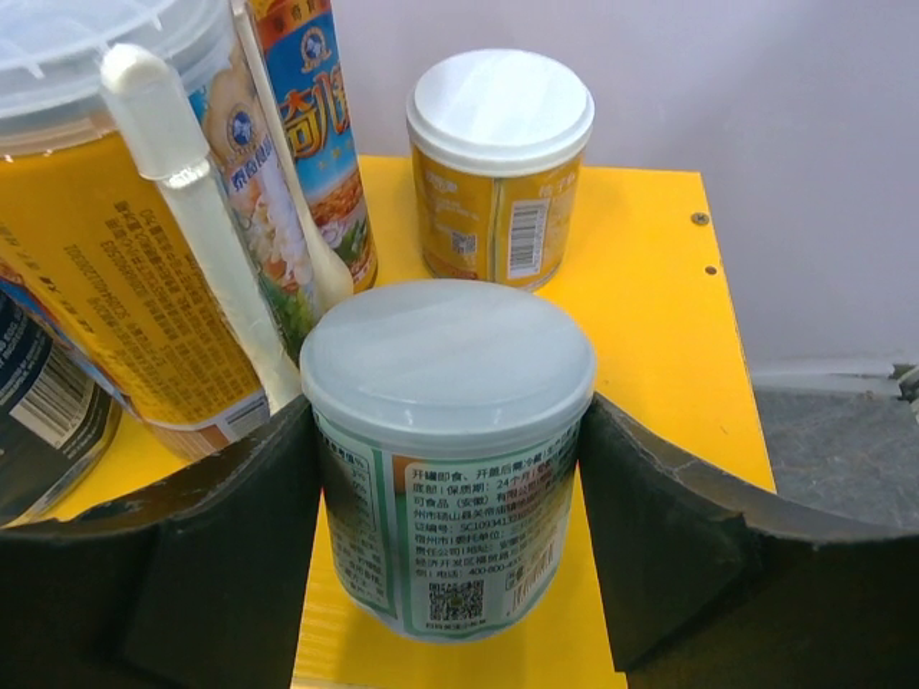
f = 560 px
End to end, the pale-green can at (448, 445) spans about 89 millimetres.
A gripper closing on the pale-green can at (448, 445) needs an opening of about 56 millimetres.
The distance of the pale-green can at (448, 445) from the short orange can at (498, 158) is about 110 millimetres.
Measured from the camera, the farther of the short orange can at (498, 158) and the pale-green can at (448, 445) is the short orange can.
